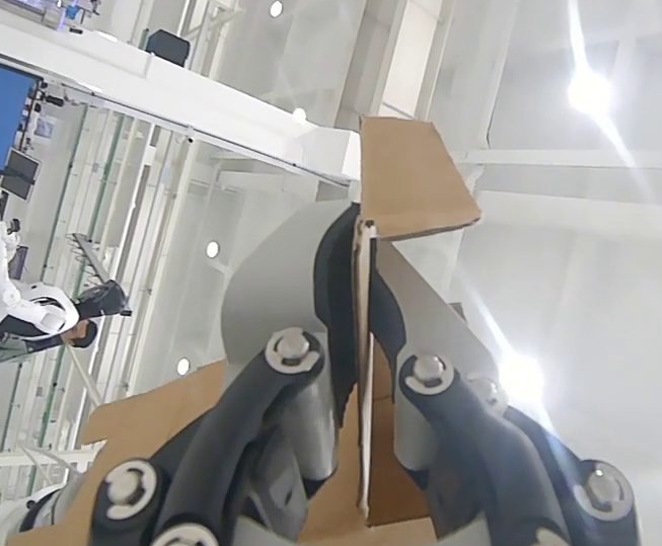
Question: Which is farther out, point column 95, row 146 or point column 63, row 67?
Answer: Of point column 95, row 146 and point column 63, row 67, the more remote from the camera is point column 95, row 146.

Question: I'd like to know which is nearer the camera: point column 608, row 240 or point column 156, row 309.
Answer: In the depth comparison of point column 608, row 240 and point column 156, row 309, the closer one is point column 608, row 240.

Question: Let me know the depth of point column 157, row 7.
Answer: From the viewpoint of this photo, point column 157, row 7 is 18.6 ft away.

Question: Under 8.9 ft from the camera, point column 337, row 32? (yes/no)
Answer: No

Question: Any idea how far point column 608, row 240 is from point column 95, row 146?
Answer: The segment joining point column 608, row 240 and point column 95, row 146 has a length of 20.6 ft.

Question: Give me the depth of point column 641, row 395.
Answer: Point column 641, row 395 sits 12.9 ft from the camera.

